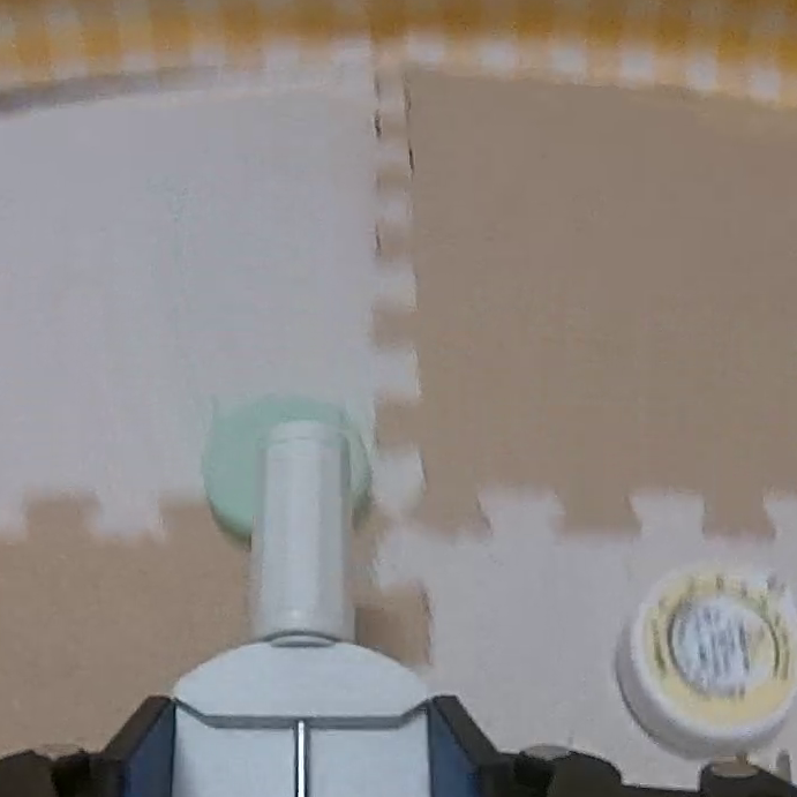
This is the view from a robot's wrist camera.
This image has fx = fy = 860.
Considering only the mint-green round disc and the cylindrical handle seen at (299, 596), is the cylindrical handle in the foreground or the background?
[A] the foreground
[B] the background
A

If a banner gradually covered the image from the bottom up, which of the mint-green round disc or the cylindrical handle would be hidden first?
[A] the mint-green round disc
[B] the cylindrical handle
B

